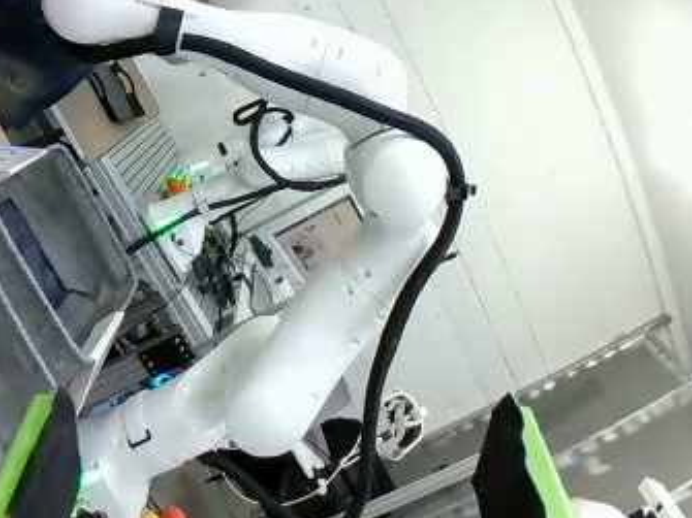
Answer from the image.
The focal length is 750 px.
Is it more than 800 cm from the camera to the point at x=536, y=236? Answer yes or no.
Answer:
No
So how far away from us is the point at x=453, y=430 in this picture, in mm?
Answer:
4186 mm
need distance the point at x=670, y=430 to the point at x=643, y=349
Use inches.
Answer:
26.5 in
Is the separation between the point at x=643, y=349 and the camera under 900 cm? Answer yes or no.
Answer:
Yes
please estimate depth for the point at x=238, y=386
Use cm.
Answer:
90.4 cm
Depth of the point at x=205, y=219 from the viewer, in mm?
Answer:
2047 mm
